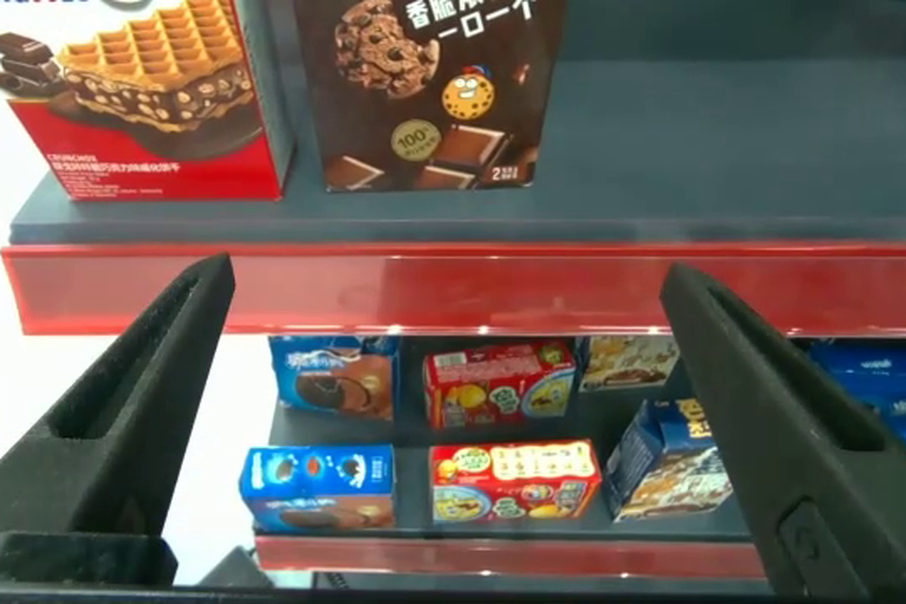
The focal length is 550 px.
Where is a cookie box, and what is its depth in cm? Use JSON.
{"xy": [522, 479], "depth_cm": 47.9}
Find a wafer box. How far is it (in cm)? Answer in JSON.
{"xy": [138, 81], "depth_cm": 19.6}
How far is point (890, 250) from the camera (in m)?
0.211
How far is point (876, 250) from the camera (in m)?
0.211
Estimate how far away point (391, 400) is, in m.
0.581
